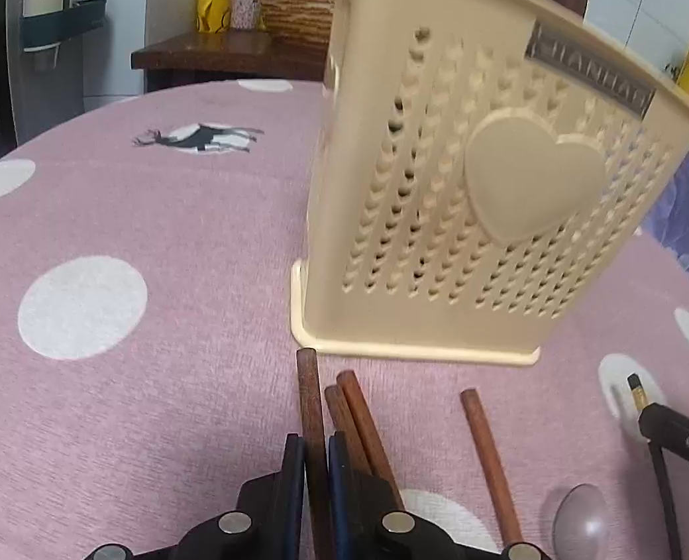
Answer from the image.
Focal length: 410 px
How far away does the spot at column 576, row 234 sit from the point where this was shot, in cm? Somewhere near 14.3 centimetres.
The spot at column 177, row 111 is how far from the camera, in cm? About 36.6 centimetres from the camera.
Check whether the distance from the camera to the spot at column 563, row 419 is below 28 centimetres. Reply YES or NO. YES.
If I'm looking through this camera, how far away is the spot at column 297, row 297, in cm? Depth: 19.1 centimetres.
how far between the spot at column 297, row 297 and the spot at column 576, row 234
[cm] Close to 12.7 centimetres.
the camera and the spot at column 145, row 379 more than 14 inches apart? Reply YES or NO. NO.
